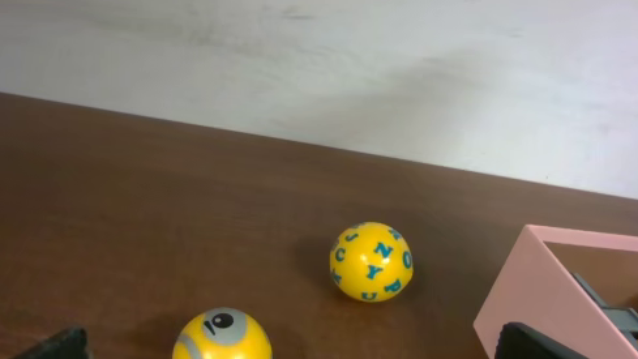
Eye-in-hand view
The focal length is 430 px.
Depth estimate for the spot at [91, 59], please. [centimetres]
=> 57.5 centimetres
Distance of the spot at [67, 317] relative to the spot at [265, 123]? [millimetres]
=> 387 millimetres
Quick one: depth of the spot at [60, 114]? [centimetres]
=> 56.7 centimetres
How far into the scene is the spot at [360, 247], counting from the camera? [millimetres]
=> 323 millimetres
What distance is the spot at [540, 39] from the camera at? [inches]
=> 22.1 inches
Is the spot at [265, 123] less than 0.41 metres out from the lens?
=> no
